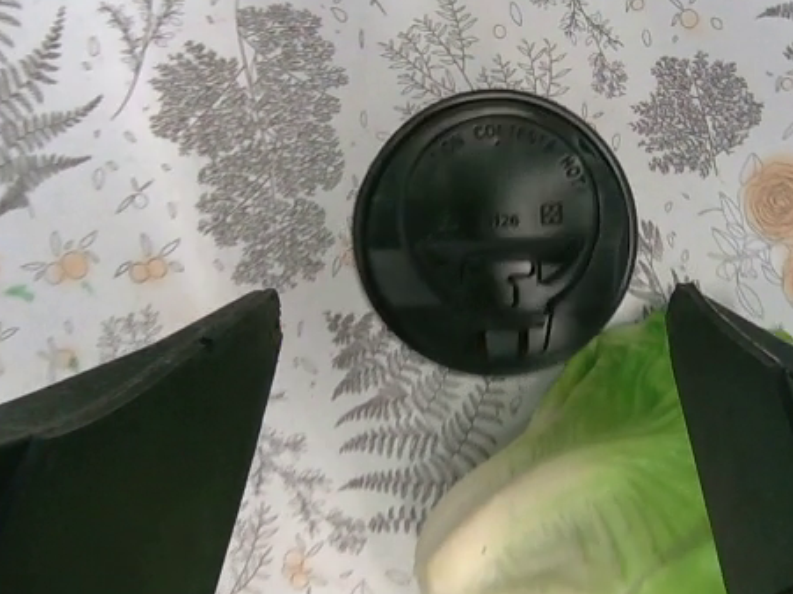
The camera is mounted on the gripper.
How far in the gripper's pointing direction does the black lid at (498, 210) lie beyond the fingertips in centimetres? Roughly is fine.
5 cm ahead.
